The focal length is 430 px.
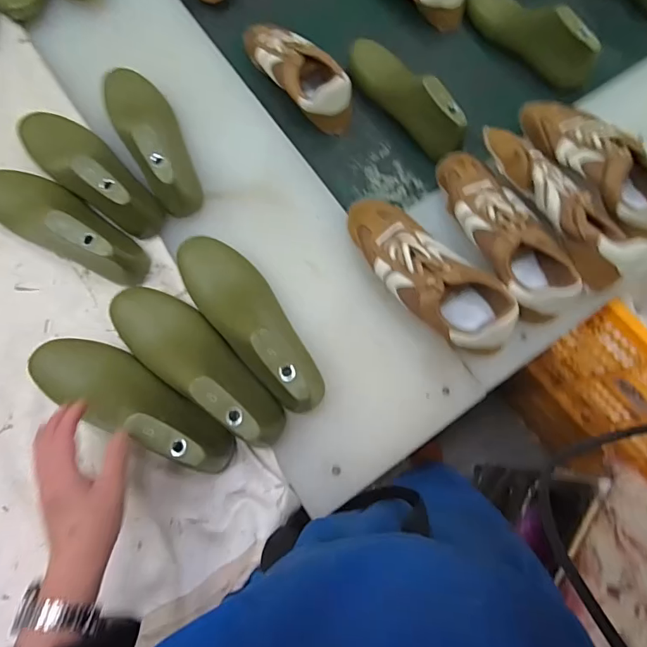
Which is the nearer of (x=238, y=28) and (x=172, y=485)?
(x=172, y=485)

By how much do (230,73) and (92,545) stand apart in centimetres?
62.9

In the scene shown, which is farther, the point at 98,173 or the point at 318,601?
the point at 98,173

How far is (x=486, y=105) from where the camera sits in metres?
0.718

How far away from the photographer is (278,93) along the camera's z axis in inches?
26.29

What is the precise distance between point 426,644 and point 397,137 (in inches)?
24.88

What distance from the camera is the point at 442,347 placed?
20.51 inches

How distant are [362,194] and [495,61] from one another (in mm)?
347

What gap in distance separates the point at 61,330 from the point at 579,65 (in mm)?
817

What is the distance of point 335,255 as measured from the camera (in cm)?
54.6

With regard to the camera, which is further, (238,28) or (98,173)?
(238,28)

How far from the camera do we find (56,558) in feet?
1.127

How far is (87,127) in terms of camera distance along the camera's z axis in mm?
602

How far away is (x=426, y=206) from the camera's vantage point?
0.591 meters

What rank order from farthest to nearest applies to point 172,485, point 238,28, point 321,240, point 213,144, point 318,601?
1. point 238,28
2. point 213,144
3. point 321,240
4. point 172,485
5. point 318,601

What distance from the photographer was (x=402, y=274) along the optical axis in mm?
495

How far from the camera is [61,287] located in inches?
22.01

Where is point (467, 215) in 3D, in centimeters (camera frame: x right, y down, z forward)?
(17.5, -13.2, 51.7)

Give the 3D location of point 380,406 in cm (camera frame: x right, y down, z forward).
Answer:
(6.7, 9.4, 51.1)

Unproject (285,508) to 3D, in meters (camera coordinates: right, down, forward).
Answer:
(-0.040, 0.192, 0.472)

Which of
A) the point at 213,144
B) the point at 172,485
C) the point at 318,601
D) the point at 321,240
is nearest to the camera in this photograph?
the point at 318,601

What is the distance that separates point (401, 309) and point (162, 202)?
0.331m

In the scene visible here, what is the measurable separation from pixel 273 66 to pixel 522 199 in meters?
0.424
